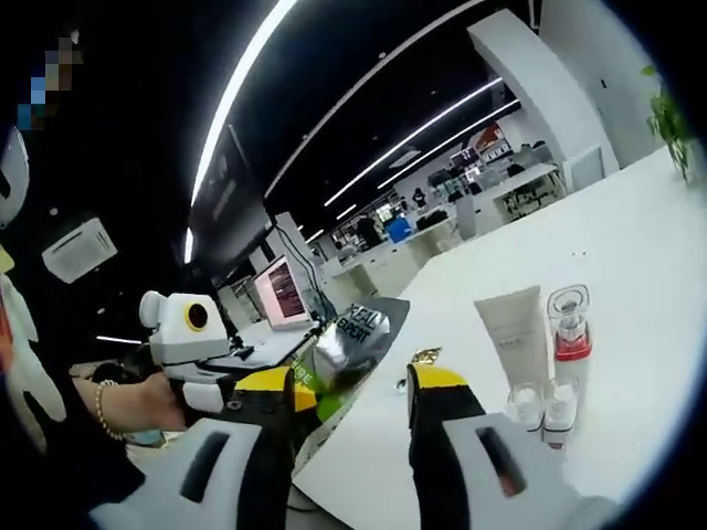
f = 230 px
Looking at this photo, is the surface at (190, 169) or the surface at (375, 411) farther from where the picture was taken?
the surface at (190, 169)
Looking at this photo, what's the depth of the surface at (474, 126)? (Unit: m)
about 4.44 m
Distance, the surface at (245, 303) to the surface at (305, 93)? (Unit: m)
about 4.35 m
Tell me how far into the scene the surface at (305, 93) sits, measured from the camera. (Unit: m)
about 2.10 m
What's the z-distance of the surface at (245, 303) from the camera? (Unit: m)
about 4.87 m
Can you measure the surface at (190, 169) to the surface at (444, 87)? (Unit: m)
about 4.16 m
If I'm looking through this camera, how far away is the surface at (444, 87)? (Unit: m)
about 2.97 m
Report the depth value at the surface at (409, 230). (Unit: m)
about 2.95 m
